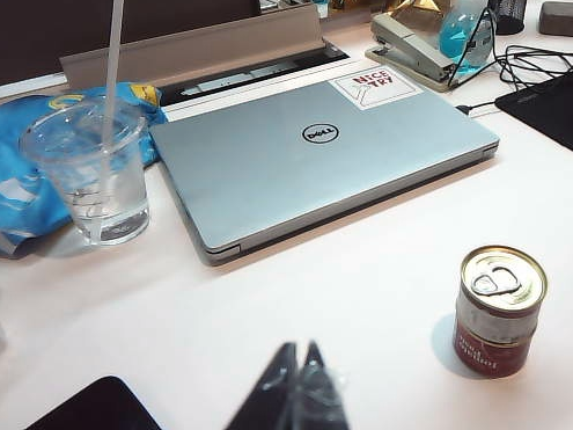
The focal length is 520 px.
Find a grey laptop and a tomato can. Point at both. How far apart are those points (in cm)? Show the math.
Grey laptop: at (265, 168), depth ~ 52.2 cm
Tomato can: at (501, 279), depth ~ 33.8 cm
Offset in the image plane ~ 19.3 cm
Depth offset = 52.2 - 33.8 = 18.4 cm
Total distance = sqrt(offset in the image plane**2 + depth offset**2) = sqrt(19.3**2 + 18.4**2) = 26.7 cm
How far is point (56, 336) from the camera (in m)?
0.392
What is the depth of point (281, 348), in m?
0.380
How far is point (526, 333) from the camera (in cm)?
33.7
